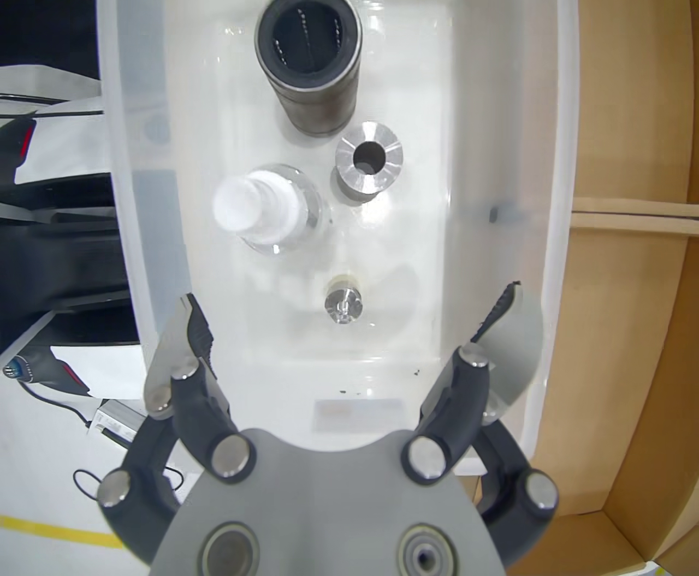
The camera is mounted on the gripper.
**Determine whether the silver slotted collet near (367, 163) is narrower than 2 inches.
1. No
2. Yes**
2. Yes

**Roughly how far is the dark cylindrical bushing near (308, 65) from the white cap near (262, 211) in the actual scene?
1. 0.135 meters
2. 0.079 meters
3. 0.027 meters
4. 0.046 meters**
1. 0.135 meters

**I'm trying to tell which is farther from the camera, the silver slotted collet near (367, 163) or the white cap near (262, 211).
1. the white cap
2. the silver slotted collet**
2. the silver slotted collet

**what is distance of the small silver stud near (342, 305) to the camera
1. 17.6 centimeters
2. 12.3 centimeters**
1. 17.6 centimeters

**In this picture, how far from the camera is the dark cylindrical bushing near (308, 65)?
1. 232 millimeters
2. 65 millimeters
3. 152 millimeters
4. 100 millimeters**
3. 152 millimeters

